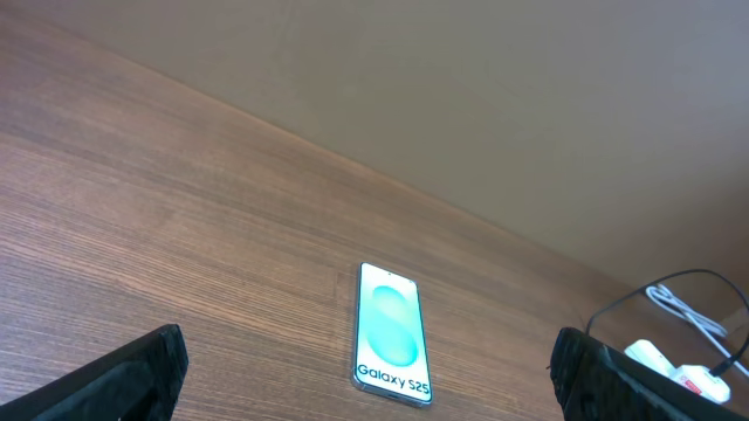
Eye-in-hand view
how far till the fingertips are even with the phone at [391, 360]
(Unit: cm) Return JSON. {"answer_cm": 15.6}
Is the phone at [391, 360] sitting left or right of the fingertips? Return JSON. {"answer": "right"}
